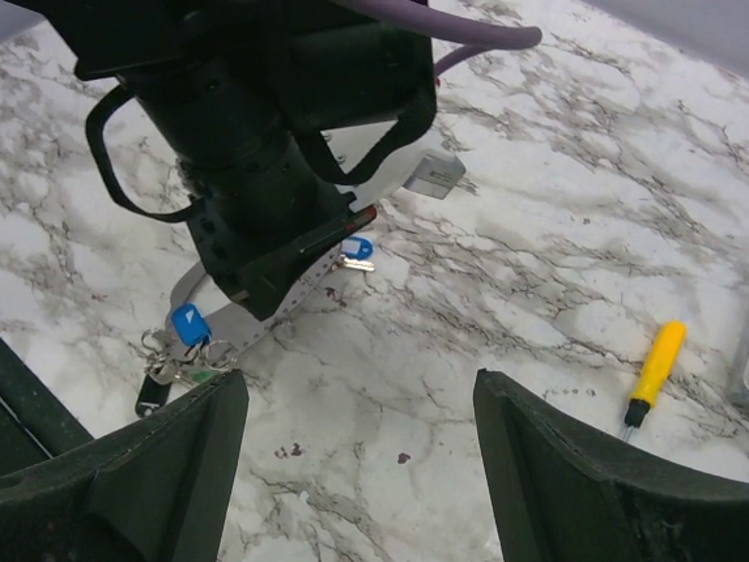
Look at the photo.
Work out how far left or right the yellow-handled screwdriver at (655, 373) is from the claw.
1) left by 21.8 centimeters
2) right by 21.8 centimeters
2)
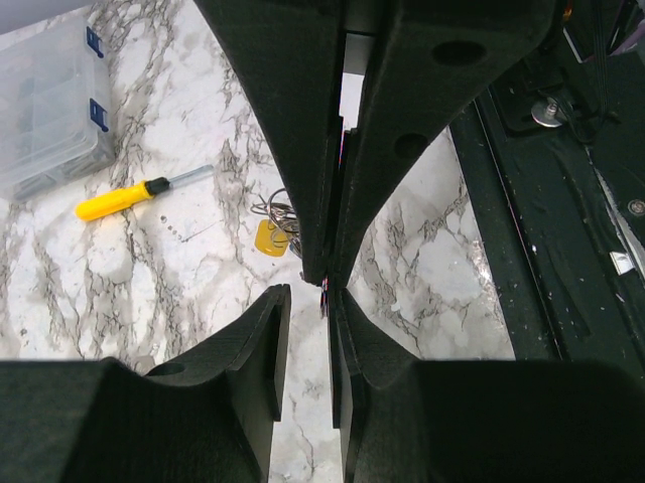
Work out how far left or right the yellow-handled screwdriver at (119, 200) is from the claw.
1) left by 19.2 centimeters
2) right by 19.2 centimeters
1)
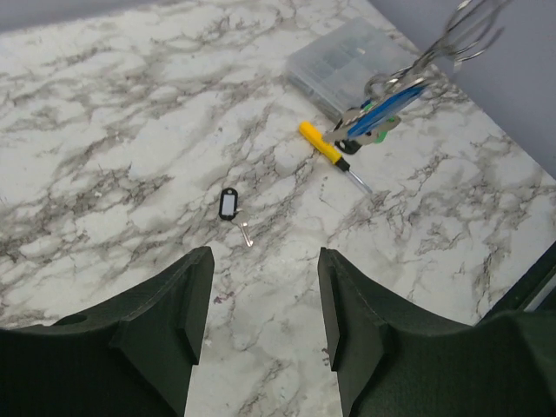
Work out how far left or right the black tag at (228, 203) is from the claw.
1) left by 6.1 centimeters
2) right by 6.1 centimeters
1)
